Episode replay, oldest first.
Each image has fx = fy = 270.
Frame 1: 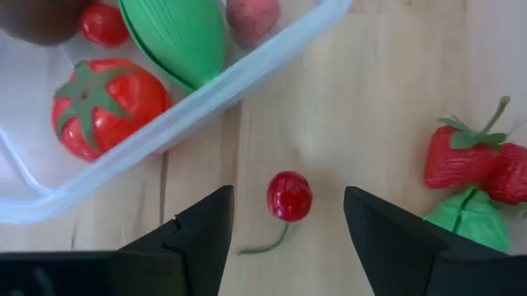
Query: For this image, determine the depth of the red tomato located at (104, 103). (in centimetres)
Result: 11.2
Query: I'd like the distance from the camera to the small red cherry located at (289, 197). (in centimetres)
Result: 13.7
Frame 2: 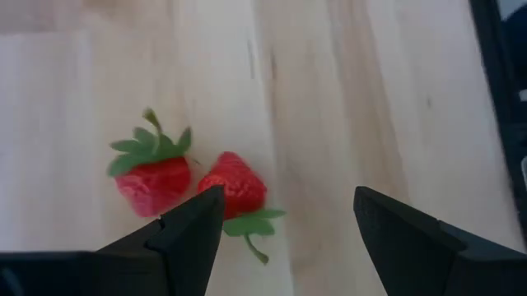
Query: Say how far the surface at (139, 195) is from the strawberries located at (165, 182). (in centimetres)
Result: 1.1
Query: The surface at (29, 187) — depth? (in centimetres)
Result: 12.1
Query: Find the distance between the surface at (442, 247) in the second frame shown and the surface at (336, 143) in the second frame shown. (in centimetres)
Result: 8.5
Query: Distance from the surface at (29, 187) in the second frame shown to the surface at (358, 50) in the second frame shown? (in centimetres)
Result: 17.8
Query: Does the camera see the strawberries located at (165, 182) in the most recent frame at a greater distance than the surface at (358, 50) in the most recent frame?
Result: No
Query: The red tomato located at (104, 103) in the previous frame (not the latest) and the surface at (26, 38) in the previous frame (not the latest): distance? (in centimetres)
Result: 8.0
